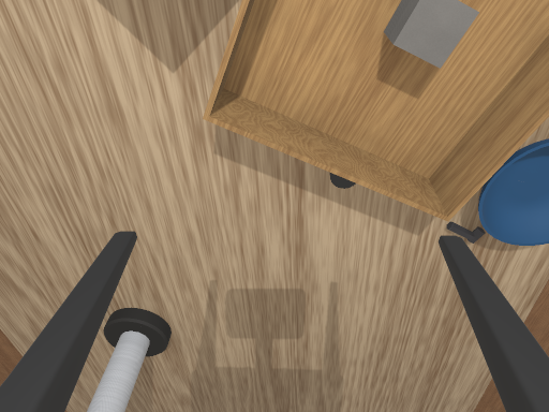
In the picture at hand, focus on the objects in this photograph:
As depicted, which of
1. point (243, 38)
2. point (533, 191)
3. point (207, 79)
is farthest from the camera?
point (533, 191)

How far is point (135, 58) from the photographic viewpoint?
305mm

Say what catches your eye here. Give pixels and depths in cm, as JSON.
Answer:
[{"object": "block", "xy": [430, 28], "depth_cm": 24.1}, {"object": "bowl", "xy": [519, 197], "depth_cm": 35.7}, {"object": "hex key", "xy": [465, 232], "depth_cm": 38.1}, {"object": "bin", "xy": [385, 94], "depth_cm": 30.7}]

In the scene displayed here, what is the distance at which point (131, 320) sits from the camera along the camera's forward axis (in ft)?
1.61

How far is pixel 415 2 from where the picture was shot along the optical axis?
0.24 meters

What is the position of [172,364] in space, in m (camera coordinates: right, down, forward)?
(-0.162, 0.250, 0.587)

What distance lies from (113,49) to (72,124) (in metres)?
0.09

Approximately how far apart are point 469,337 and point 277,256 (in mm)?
291

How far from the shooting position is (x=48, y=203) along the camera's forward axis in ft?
1.33

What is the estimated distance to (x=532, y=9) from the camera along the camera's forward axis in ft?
0.86

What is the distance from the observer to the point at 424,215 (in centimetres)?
38.1

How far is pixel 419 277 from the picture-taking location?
1.429 ft

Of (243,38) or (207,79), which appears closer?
(243,38)

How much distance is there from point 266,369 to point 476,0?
0.53 m

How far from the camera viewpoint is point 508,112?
0.28 metres

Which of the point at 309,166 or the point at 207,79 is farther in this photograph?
the point at 309,166

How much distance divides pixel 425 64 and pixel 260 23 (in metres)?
0.13

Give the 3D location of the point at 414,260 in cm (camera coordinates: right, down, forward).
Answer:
(15.8, 6.1, 42.0)
